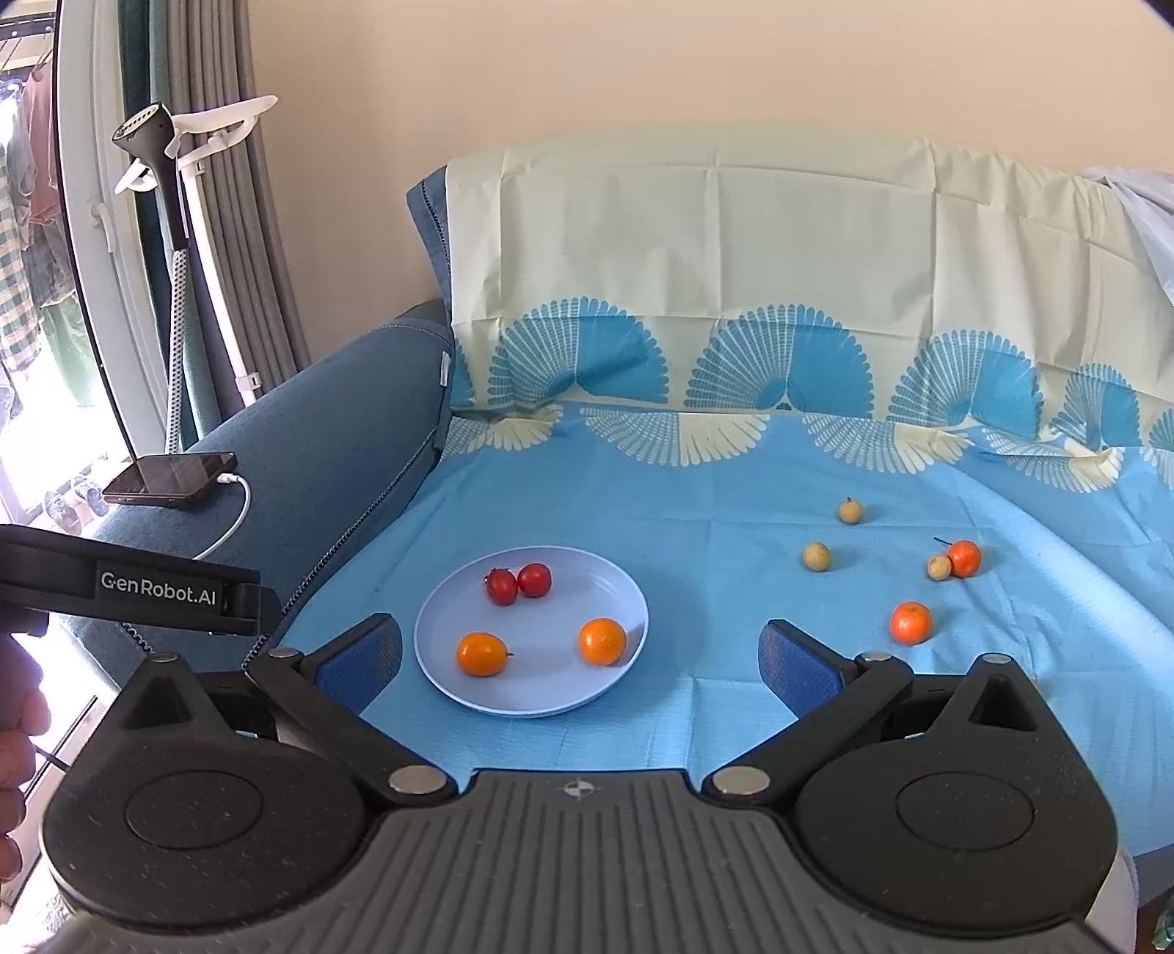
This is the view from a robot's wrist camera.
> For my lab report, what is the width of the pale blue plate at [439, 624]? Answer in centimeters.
approx. 19.8 cm
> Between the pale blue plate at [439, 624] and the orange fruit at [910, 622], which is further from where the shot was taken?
the pale blue plate
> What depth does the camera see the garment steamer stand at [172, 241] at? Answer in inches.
approx. 24.8 in
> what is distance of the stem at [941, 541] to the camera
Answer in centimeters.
approx. 49.5 cm
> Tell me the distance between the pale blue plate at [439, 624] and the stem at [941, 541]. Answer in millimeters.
approx. 514 mm
